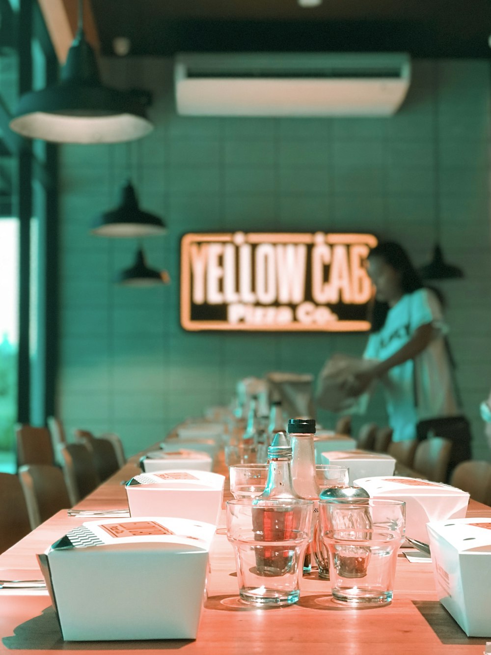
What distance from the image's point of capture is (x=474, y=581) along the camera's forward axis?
2.94 ft

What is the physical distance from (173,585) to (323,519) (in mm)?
263

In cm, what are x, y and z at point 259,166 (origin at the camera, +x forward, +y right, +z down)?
(761, 12, -148)

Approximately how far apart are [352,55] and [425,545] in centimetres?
642

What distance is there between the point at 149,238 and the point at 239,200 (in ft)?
2.92

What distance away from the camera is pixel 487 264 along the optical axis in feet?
24.5

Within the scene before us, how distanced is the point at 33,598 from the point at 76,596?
0.74 ft

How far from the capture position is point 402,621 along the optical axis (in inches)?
37.7

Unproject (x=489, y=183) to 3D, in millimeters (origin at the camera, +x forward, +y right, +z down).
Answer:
(7617, 2241, -1322)

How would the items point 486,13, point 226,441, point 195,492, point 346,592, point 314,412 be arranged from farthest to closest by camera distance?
point 486,13, point 314,412, point 226,441, point 195,492, point 346,592

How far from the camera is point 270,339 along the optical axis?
7391 millimetres

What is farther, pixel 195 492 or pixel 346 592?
pixel 195 492

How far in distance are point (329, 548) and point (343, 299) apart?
6.24 metres

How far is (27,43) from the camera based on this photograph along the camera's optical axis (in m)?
6.05

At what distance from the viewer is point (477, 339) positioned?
745 cm

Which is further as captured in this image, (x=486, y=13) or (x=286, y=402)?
(x=486, y=13)

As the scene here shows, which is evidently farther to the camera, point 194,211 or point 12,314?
point 194,211

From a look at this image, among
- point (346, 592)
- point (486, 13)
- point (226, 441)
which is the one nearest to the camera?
point (346, 592)

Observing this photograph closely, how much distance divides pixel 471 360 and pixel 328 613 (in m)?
6.73

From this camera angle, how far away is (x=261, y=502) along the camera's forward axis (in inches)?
40.4

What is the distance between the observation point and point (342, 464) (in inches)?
72.6

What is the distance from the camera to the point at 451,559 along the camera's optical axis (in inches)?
37.0

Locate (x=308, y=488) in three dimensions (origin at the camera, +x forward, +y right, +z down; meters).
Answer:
(1.21, 0.09, 0.24)
